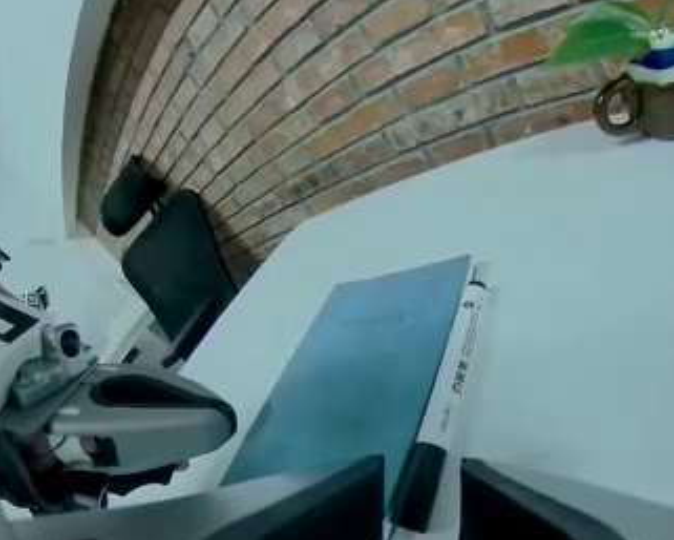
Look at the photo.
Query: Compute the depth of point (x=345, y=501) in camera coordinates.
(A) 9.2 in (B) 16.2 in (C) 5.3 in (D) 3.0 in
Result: (D)
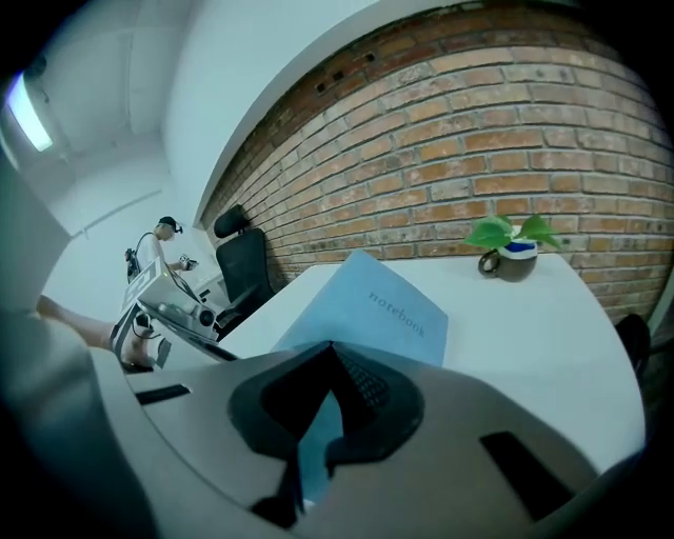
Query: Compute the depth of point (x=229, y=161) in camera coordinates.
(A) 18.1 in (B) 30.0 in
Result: (B)
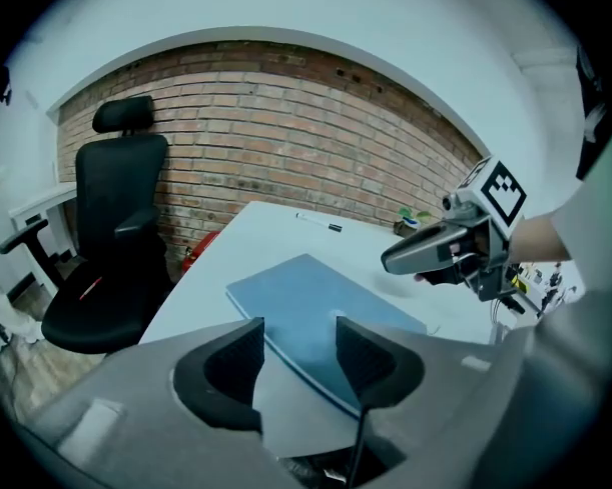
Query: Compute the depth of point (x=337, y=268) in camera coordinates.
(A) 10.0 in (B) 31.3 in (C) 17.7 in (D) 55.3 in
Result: (A)
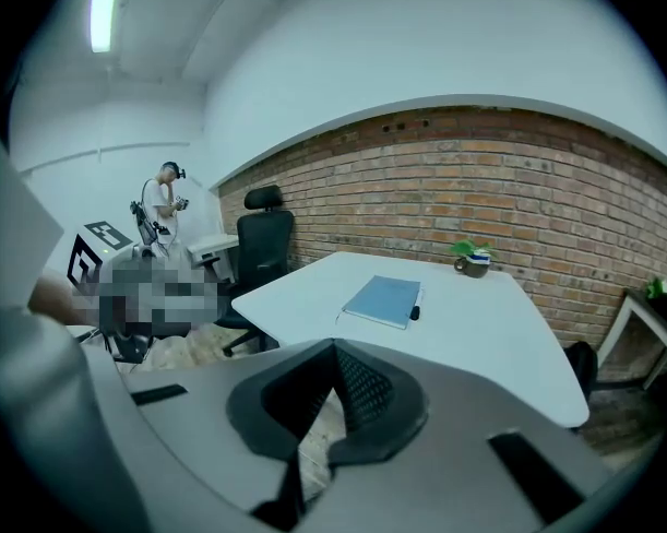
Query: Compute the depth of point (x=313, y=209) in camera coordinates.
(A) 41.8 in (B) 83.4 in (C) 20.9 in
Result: (A)
